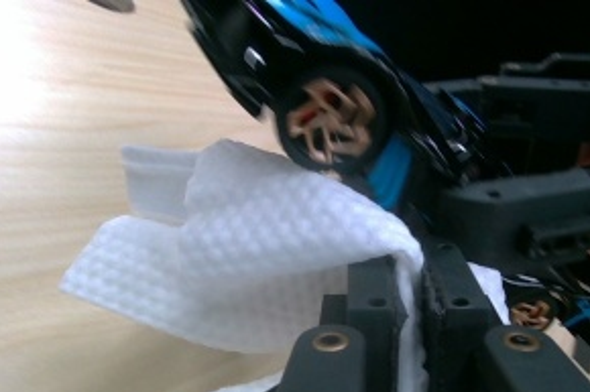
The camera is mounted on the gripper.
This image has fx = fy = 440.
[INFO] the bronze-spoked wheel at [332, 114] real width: 23 millimetres.
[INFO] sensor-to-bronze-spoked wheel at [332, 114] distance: 89 millimetres.
